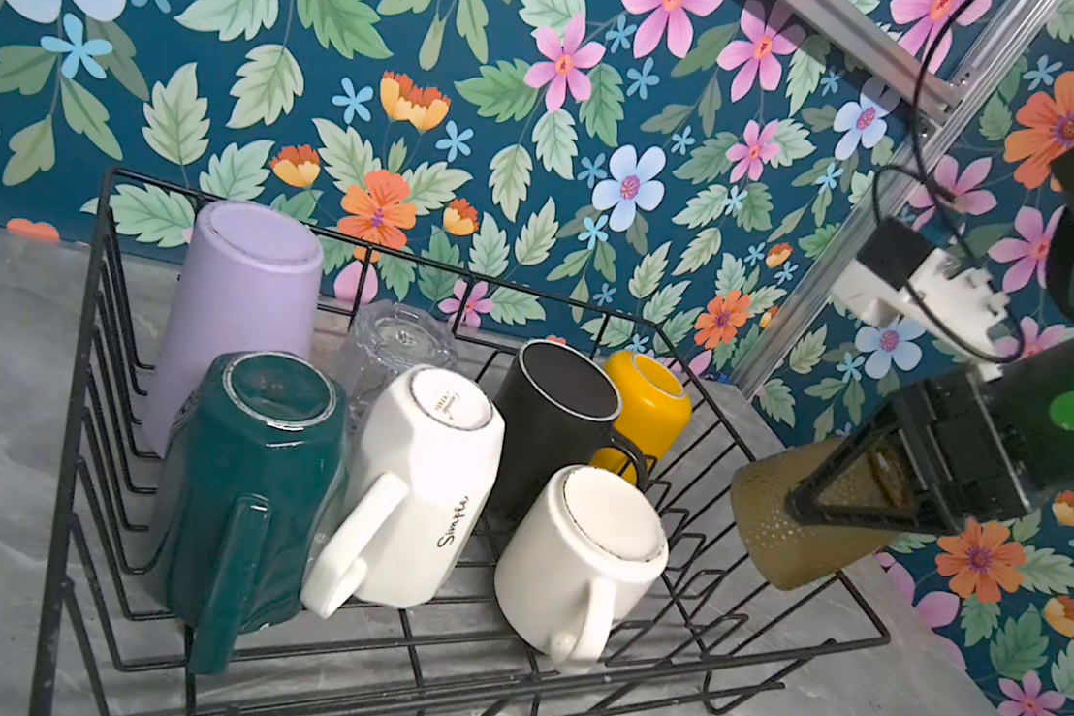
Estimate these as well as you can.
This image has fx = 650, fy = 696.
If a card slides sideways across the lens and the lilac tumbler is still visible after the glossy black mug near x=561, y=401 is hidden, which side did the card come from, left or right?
right
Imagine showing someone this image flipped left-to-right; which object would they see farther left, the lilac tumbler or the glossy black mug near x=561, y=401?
the glossy black mug
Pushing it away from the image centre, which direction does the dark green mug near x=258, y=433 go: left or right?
left
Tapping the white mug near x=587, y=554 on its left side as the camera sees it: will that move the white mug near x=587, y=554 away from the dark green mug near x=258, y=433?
yes
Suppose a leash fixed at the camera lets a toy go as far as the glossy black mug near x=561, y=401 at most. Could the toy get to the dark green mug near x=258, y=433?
yes
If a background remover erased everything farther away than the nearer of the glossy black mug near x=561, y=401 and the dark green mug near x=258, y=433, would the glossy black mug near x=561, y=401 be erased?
yes
